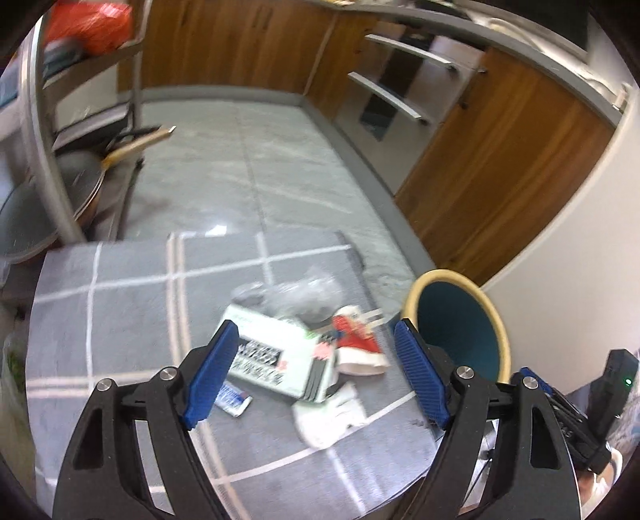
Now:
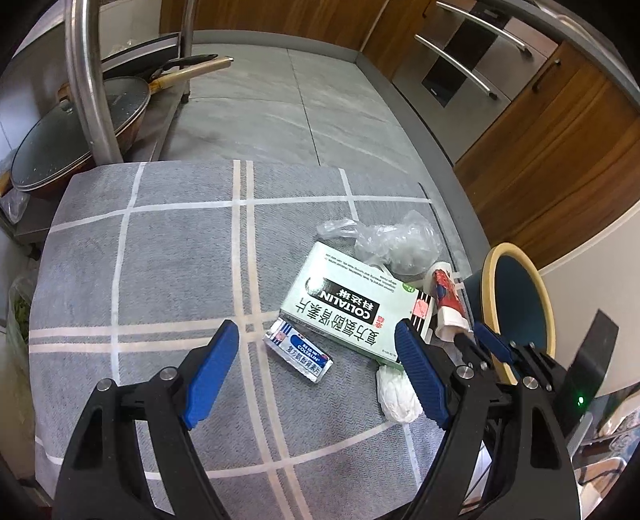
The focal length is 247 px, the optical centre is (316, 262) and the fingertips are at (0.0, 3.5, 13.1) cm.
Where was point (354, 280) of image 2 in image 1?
[260, 333]
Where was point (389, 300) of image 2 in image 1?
[292, 346]
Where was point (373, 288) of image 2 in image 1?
[278, 338]
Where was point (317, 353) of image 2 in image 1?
[237, 392]
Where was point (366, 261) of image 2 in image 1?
[275, 315]
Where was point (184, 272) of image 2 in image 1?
[135, 334]
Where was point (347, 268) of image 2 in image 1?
[254, 324]
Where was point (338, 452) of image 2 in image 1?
[269, 472]
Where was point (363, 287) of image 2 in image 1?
[268, 338]
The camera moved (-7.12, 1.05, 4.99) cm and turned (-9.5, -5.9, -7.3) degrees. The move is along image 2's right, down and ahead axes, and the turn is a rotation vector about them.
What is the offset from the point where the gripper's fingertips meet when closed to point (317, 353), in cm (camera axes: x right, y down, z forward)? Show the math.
Match in image 1: (237, 392)
Lens distortion: too large to triangulate
Estimated depth ≈ 18.9 cm
Right of the camera ≈ 0.1 cm
Down from the camera ≈ 7.3 cm
From the fingertips = (right, down, depth) - fingertips = (0.1, 7.3, 18.9) - (0.0, 3.5, 13.1) = (0.1, 3.8, 5.8) cm
Is that point where the fingertips would close? no
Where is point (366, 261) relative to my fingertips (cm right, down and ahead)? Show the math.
Match in image 1: (275, 315)
Lens distortion: small
Without the rotation = (275, 315) rotated by (9.5, 5.9, 7.3) degrees = (298, 269)
Parallax in x = 298 - 366 = -68 px
Pixels from centre = 298 - 316 = -18 px
Depth = (focal length × move right - pixels from centre × move ahead) / parallax = (247 × (-7.12) - (-18) × 4.99) / (-68) = (-1758.64 - (-89.82)) / (-68) = -1668.82 / (-68) = 24.5 cm
Right of the camera = (x - centre x) × depth / focal length = (366 - 316) × 24.5 / 247 = 5.0 cm
Down from the camera = (y - centre y) × depth / focal length = (261 - 262) × 24.5 / 247 = -0.1 cm
From the fingertips = (right, down, depth) - fingertips = (5.0, -0.1, 24.5) - (0.0, 3.5, 13.1) = (5.0, -3.6, 11.4) cm
Is that point where the fingertips would close? no
